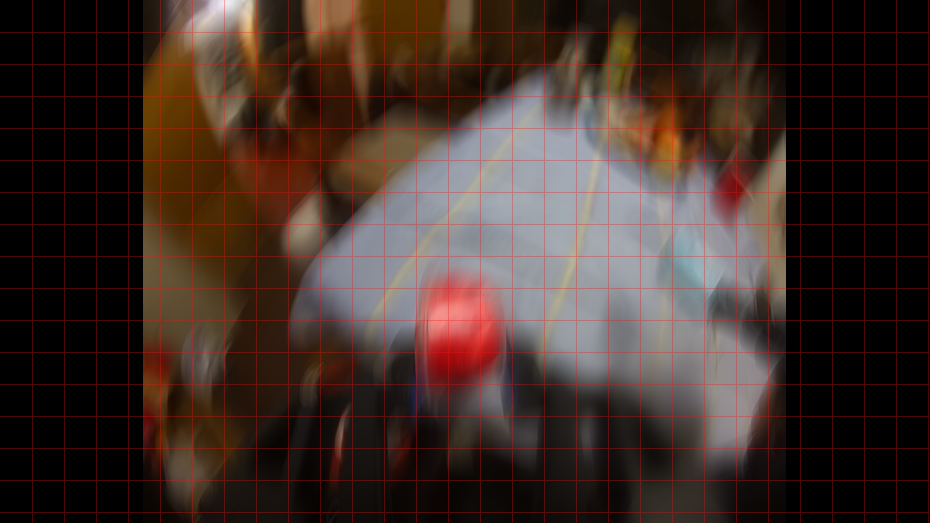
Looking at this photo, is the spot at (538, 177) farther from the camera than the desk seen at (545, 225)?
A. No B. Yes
B.
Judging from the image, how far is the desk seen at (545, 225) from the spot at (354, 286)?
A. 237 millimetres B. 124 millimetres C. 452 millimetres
A.
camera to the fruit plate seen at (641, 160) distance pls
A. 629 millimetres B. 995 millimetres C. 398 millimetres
C.
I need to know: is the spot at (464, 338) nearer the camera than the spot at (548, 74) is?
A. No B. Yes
B.
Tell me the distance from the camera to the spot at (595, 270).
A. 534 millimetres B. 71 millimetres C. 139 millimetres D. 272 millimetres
D.
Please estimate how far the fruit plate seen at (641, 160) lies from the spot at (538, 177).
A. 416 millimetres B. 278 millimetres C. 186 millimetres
B.
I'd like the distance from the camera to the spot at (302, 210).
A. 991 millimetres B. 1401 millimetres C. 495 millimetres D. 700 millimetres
B.
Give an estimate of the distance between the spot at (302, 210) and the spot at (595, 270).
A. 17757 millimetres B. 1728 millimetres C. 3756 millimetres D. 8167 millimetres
B.
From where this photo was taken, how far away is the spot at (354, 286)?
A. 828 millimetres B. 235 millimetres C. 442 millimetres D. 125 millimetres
B.
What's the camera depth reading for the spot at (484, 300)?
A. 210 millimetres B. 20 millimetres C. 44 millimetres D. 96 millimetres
D.
